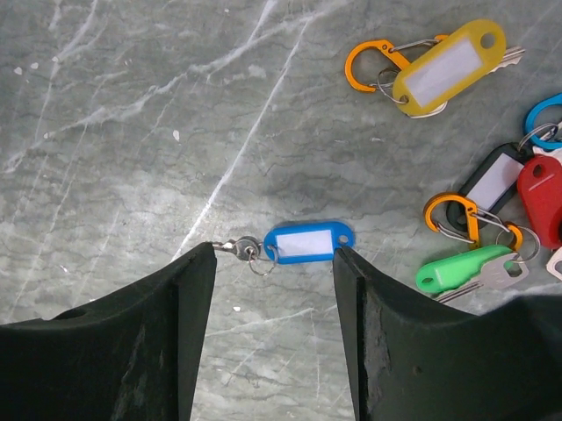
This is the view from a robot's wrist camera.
[request] Test item: indicate whether the green-tagged key @ <437, 276> is located left or right of the gripper.
[reply] right
[request] Would you say the yellow-tagged key @ <472, 50> is left or right of the gripper?
[reply] right
[request] After going 1.1 cm forward, am I still short of the blue plastic label tag @ <299, 243>? (Y/N)
[reply] Y
[request] How far in front of the end effector tip, along its axis, is the yellow-tagged key @ <472, 50>? A rough figure will do.
[reply] 6 cm
